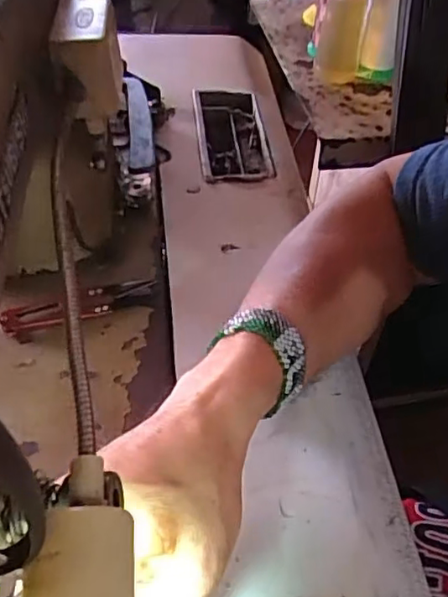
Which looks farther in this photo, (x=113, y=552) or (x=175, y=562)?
(x=175, y=562)

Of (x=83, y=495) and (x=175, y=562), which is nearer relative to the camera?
(x=83, y=495)

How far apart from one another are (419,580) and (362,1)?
23.09 inches

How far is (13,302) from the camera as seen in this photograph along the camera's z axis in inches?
15.69

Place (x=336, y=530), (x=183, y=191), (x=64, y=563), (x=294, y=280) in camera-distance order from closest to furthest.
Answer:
(x=64, y=563)
(x=336, y=530)
(x=294, y=280)
(x=183, y=191)

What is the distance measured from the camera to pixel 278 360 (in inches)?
11.55

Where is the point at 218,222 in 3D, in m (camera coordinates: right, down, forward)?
(-0.004, -0.059, 0.460)

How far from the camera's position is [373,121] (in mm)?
652

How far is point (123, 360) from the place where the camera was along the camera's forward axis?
0.372 meters

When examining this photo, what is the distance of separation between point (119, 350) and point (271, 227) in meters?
0.161

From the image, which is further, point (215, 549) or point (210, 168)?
point (210, 168)

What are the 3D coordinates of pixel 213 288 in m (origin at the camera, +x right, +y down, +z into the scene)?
(-0.007, -0.007, 0.415)

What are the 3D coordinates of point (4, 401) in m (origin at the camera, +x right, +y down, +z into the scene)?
(-0.129, 0.061, 0.351)

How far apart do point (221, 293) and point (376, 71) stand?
1.424 ft

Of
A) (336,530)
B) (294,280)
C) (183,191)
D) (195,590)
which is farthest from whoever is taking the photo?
(183,191)

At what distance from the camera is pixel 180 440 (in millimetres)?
251

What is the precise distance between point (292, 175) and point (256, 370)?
0.903 feet

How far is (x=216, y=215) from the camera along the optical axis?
1.529 feet

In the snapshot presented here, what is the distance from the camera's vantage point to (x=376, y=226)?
0.354m

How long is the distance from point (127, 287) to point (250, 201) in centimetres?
13.4

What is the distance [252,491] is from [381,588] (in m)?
0.081

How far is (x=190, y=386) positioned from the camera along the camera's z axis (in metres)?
0.286

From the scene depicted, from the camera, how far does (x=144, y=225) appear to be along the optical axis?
1.505 ft
